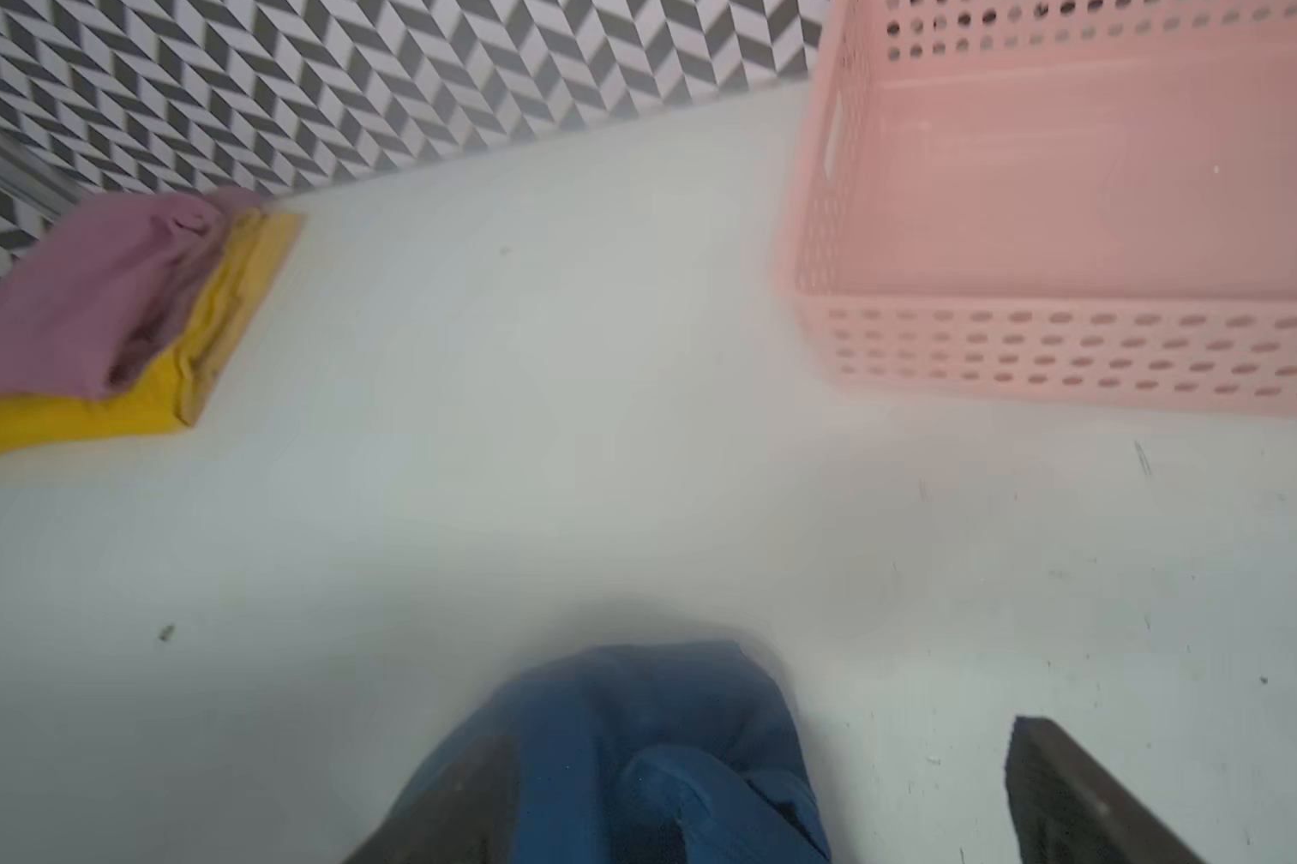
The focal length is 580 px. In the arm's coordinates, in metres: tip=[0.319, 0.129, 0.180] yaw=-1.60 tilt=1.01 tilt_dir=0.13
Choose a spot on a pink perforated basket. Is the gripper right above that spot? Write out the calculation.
Pink perforated basket: at (1153, 357)
Spot straight below the gripper: (805, 759)
Error right in the picture ~ 0.155 m
Error up in the picture ~ 0.135 m
Picture right, in the arm's axes = (cos(yaw), sin(yaw)) = (cos(-1.60), sin(-1.60)) = (-0.029, -1.000)
Picture up, in the arm's axes = (-sin(yaw), cos(yaw)) = (1.000, -0.029)
Move = error right * picture right + error up * picture up = 0.155 * (-0.029, -1.000) + 0.135 * (1.000, -0.029) = (0.131, -0.159) m
Goal = tip + move = (0.319, 0.129) + (0.131, -0.159) = (0.450, -0.030) m
Distance to move = sqrt(0.131**2 + (-0.159)**2) = 0.206 m
Lined up (within 0.02 m)? 0.206 >= 0.02, so no
